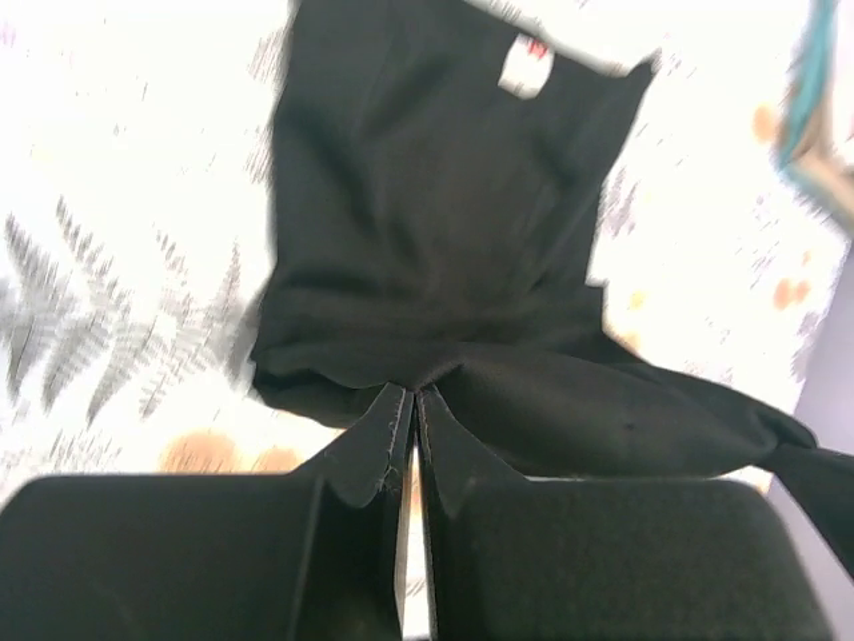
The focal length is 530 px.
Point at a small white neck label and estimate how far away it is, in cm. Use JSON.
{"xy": [529, 60], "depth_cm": 32.2}
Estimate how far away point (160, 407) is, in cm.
25.2
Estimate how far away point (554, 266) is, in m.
0.355
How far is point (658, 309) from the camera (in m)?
0.434
